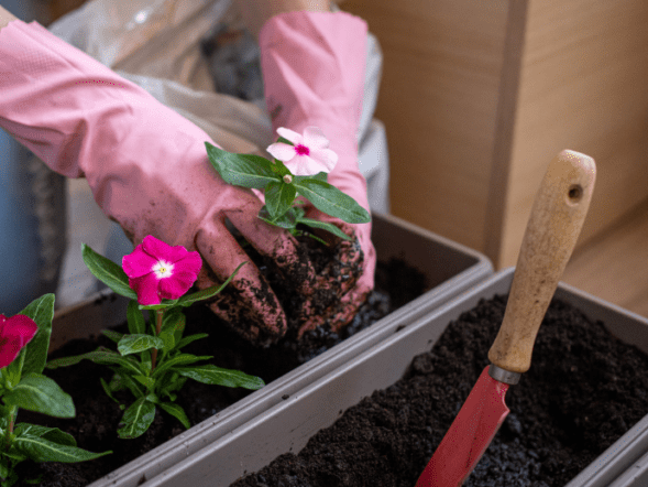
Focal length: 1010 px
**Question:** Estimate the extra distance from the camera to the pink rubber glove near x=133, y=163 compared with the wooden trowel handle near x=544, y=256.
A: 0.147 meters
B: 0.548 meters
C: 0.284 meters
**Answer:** A

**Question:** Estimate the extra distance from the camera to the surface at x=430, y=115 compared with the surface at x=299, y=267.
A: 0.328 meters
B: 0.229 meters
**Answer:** A

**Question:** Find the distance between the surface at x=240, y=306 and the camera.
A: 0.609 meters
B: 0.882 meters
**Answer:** A

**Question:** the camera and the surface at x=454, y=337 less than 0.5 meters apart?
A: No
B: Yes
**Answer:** A

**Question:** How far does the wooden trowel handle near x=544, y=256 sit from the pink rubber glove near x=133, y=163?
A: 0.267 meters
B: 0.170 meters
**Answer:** A

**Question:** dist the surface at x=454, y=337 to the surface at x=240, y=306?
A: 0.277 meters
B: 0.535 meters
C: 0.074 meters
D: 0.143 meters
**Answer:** D

